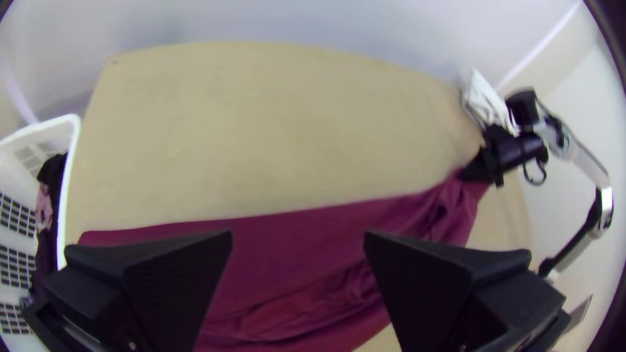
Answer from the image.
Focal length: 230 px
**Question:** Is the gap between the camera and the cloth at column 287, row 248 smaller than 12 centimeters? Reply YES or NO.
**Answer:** NO

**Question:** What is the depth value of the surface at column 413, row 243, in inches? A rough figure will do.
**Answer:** 3 inches

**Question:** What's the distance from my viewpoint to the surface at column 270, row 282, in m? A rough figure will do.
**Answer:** 0.21 meters

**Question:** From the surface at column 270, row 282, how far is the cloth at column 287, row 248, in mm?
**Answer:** 49 millimeters

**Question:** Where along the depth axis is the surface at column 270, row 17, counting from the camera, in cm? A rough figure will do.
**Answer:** 40 centimeters

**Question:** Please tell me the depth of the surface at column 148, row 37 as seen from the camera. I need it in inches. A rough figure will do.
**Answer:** 13 inches

